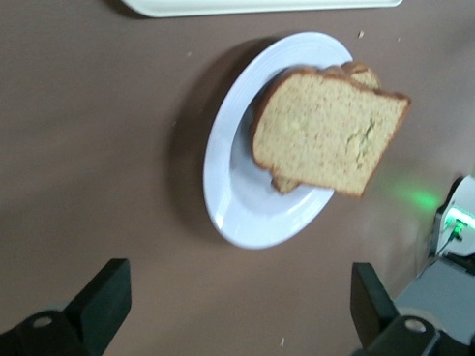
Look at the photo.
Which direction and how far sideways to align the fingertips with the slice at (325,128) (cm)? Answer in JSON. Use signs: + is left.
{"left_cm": -6.5}

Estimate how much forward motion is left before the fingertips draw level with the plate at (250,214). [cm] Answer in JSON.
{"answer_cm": 20.8}

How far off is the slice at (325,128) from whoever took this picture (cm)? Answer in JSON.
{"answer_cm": 34.6}

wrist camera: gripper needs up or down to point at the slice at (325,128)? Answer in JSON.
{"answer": "up"}

